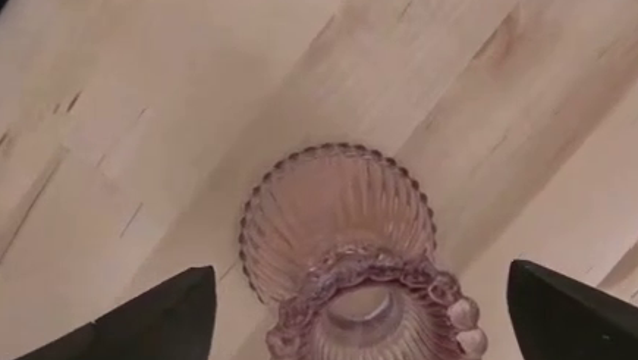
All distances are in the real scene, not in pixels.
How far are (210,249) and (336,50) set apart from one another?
81 millimetres

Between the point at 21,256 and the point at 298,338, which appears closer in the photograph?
the point at 298,338

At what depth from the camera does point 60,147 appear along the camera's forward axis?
0.533 feet

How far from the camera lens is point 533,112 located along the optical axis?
6.61 inches

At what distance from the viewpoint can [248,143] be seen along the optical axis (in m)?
0.165

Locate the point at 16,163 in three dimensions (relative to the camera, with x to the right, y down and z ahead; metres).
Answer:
(-0.103, -0.005, 0.162)

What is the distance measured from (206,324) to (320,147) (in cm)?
8.4

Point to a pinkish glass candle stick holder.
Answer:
[361,337]

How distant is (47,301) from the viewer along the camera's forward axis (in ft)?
0.550

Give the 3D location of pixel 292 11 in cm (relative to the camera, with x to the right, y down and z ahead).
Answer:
(-0.9, -5.6, 16.1)

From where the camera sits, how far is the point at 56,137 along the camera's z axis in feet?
0.532

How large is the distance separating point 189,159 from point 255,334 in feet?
0.221

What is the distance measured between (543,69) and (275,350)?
0.455 ft

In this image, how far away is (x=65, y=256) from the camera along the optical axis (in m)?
0.166

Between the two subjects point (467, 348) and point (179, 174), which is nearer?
point (467, 348)

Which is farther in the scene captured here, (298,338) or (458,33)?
(458,33)

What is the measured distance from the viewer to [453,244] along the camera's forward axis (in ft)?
0.563

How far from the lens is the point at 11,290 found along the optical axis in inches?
6.56
